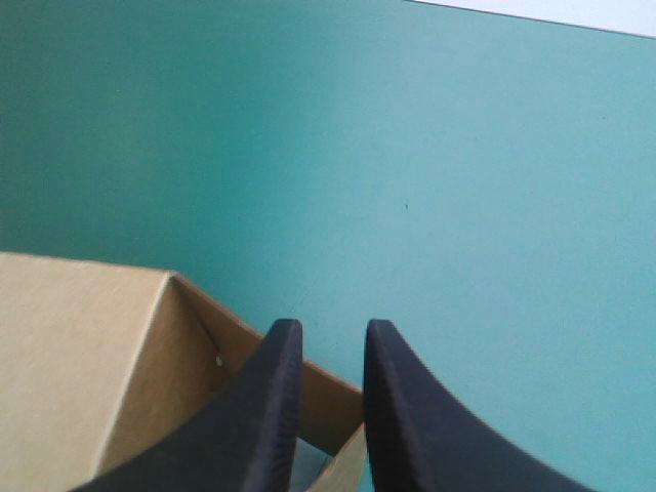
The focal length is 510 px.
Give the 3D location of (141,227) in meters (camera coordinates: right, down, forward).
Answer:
(-0.155, 0.004, 0.426)

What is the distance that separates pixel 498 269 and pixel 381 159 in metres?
0.132

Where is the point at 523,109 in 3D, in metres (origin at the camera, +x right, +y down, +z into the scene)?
(0.172, -0.099, 0.448)

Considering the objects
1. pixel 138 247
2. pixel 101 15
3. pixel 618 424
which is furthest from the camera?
pixel 101 15

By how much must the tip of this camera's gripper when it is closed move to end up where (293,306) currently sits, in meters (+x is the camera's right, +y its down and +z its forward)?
(-0.027, 0.034, 0.273)

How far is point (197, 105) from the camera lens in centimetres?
46.7

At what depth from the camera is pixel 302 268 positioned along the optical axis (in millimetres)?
406

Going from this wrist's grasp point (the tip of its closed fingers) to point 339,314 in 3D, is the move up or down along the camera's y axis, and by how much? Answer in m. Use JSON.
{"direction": "down", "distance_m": 0.039}

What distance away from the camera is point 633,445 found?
1.141 feet

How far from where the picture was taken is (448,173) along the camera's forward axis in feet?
1.408

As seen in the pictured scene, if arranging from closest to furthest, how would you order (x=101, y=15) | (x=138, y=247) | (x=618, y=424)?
(x=618, y=424) < (x=138, y=247) < (x=101, y=15)

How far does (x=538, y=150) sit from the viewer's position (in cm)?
43.3

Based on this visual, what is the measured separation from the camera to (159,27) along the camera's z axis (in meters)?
0.501

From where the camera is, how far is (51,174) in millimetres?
449

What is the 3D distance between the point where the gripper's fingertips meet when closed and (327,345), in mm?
268

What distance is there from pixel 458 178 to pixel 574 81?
14.4cm

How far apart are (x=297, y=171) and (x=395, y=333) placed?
0.339 m

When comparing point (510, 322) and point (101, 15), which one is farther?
point (101, 15)

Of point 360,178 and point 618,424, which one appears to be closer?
point 618,424

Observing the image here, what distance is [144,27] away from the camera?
0.502 metres

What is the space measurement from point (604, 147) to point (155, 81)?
40.3cm

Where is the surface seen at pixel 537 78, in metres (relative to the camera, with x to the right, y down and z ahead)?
(0.189, -0.129, 0.458)

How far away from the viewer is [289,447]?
103mm

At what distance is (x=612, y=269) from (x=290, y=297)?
0.817ft

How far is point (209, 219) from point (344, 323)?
0.468 feet

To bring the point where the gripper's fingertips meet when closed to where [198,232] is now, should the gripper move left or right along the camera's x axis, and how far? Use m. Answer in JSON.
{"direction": "left", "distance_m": 0.108}

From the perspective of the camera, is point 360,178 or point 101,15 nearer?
point 360,178
